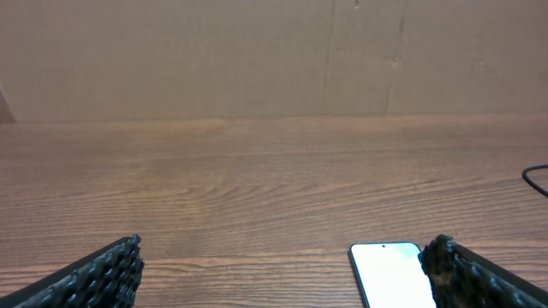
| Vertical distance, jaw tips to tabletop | 17 centimetres. |
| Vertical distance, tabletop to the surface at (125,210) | 0 centimetres. |
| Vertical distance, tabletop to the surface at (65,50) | 15 centimetres. |
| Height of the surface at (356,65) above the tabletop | 11 centimetres. |
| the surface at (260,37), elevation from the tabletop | 16 centimetres. |
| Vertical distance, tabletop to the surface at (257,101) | 3 centimetres. |
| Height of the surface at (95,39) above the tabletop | 17 centimetres. |
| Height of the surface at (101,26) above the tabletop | 19 centimetres. |
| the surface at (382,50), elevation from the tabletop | 14 centimetres. |
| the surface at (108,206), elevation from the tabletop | 0 centimetres. |
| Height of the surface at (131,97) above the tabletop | 5 centimetres. |
